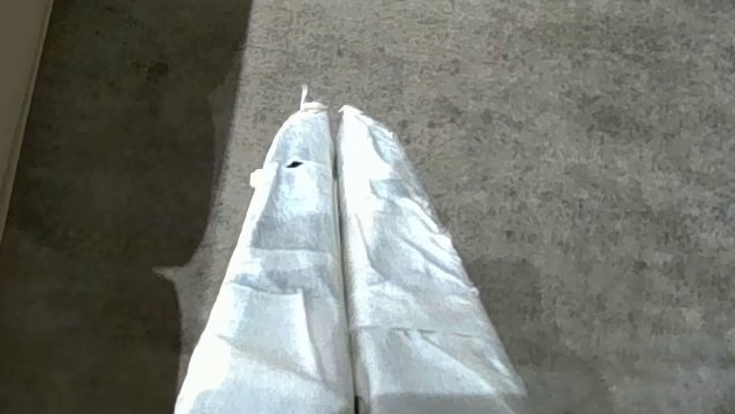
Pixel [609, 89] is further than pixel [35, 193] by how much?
11.3 centimeters
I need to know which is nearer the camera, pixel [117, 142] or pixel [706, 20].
pixel [117, 142]
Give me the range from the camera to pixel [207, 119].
63.5 centimeters
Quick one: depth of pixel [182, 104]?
63.2 centimeters
